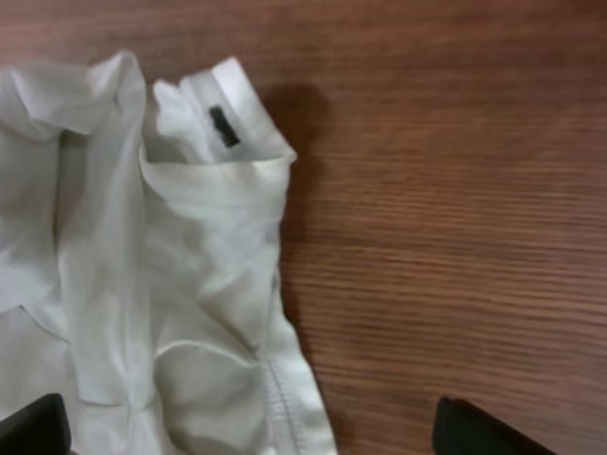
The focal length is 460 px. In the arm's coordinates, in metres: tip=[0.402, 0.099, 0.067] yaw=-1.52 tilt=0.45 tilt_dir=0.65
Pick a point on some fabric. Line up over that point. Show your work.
Fabric: at (51, 238)
Where the gripper would land: (316, 332)
Error right in the picture ~ -0.092 m
Error up in the picture ~ 0.035 m
Picture right, in the arm's axes = (cos(yaw), sin(yaw)) = (cos(-1.52), sin(-1.52)) = (0.051, -0.999)
Picture up, in the arm's axes = (-sin(yaw), cos(yaw)) = (0.999, 0.051)
Move = error right * picture right + error up * picture up = -0.092 * (0.051, -0.999) + 0.035 * (0.999, 0.051) = (0.030, 0.094) m
Goal = tip + move = (0.402, 0.099) + (0.030, 0.094) = (0.432, 0.193) m
Length of the move = sqrt(0.030**2 + 0.094**2) = 0.099 m
Lined up before the move (within 0.02 m)? 0.099 >= 0.02, so no
